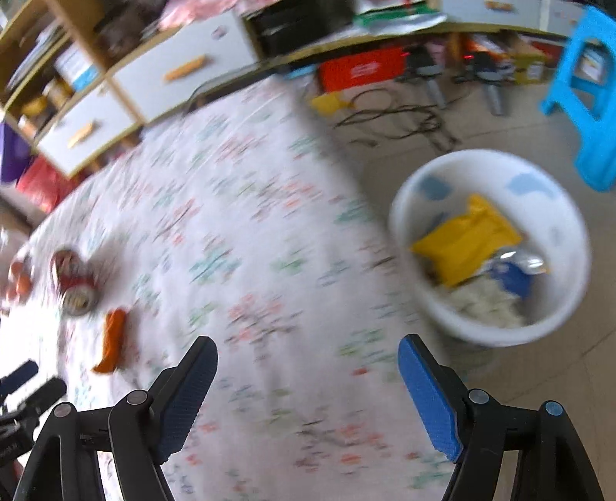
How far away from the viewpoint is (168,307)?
0.226m

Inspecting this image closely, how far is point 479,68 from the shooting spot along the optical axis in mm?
476

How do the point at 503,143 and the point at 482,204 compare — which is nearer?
the point at 482,204

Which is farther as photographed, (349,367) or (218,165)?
(218,165)

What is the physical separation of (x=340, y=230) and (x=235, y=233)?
10.0cm

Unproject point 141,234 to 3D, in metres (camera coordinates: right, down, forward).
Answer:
(-0.204, -0.027, 0.287)

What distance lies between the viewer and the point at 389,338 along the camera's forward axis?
168 millimetres

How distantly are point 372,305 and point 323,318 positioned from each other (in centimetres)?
3.6

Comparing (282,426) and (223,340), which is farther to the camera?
(223,340)

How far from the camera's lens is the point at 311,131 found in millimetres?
254

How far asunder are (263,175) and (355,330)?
0.576 feet

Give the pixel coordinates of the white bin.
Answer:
(566, 308)

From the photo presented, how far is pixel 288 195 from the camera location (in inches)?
9.43

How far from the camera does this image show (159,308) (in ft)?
0.751

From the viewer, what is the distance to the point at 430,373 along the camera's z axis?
77 millimetres

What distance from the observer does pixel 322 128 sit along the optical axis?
0.887 feet

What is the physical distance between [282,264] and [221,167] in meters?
0.152

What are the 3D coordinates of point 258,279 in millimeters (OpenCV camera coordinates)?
(-36, 20, 216)
